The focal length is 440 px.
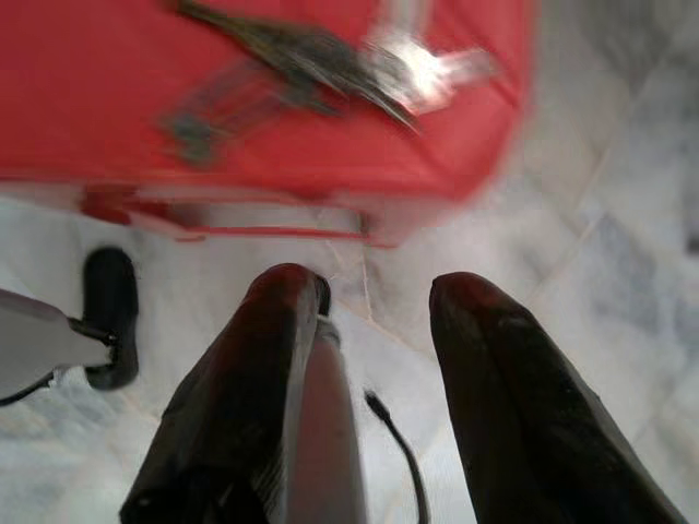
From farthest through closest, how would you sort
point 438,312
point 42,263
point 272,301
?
1. point 42,263
2. point 438,312
3. point 272,301

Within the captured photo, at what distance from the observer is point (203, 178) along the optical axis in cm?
18.4

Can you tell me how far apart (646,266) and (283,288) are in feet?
2.42

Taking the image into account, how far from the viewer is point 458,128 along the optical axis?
192 millimetres

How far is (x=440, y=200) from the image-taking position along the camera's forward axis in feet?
0.69

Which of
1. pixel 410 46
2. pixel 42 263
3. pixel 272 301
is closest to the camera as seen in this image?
pixel 272 301

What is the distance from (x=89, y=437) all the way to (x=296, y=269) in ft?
2.27

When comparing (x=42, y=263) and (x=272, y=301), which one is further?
(x=42, y=263)

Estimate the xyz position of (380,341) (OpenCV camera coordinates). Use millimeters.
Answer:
(49, 124, 644)

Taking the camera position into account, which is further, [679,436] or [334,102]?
[679,436]

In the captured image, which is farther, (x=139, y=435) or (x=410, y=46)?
(x=139, y=435)

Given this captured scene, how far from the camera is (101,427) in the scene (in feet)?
2.07

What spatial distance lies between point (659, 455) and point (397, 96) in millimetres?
779

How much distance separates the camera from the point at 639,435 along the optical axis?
0.68m

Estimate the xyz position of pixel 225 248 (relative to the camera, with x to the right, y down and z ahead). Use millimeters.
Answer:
(-170, -11, 621)

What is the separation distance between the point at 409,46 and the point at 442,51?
15 mm

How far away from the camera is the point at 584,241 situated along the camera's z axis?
651mm

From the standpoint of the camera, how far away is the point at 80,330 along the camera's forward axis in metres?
0.44

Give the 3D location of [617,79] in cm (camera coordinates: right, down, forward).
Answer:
(39.3, -25.7, 63.7)

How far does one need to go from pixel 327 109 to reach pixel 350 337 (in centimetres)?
49.2

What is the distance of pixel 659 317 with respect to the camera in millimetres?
666

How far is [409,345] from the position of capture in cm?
64.7

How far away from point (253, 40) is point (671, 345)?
76.1 centimetres
